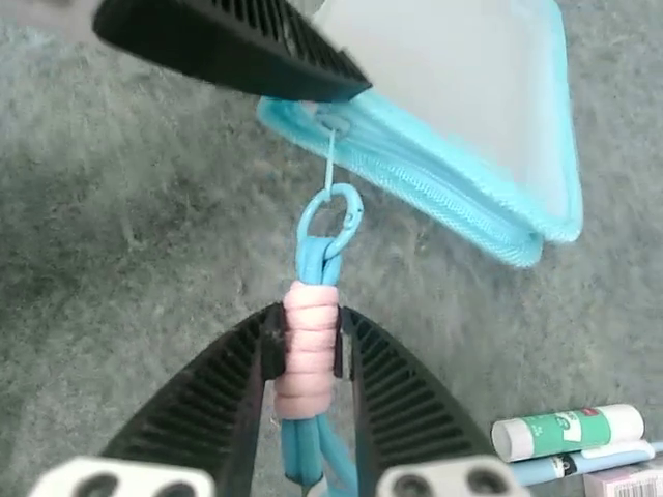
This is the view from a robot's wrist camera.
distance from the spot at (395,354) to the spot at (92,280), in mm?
It comes to 158 mm.
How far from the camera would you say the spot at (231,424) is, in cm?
Its depth is about 9 cm.
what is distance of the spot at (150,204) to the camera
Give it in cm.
It's roughly 22 cm from the lens.
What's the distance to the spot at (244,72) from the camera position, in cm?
11 cm or so.
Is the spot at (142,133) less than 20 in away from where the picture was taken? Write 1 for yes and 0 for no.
1
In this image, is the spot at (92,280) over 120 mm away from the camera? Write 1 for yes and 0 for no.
1
